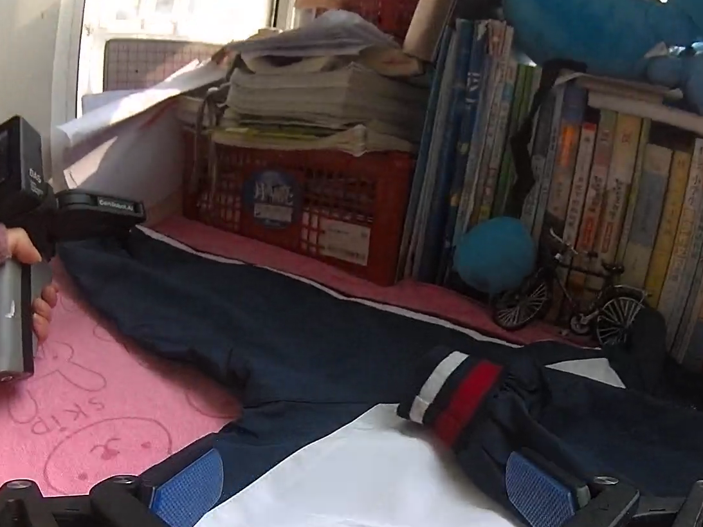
Operator: To place a cup beside the model bicycle on the side away from the blue plush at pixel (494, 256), should it go left or right of the model bicycle in the image?
Robot: right
Operator: If the blue plush and the model bicycle were both pushed rightward across the camera's view, which of the model bicycle or the blue plush would be in the lead?
Robot: the model bicycle
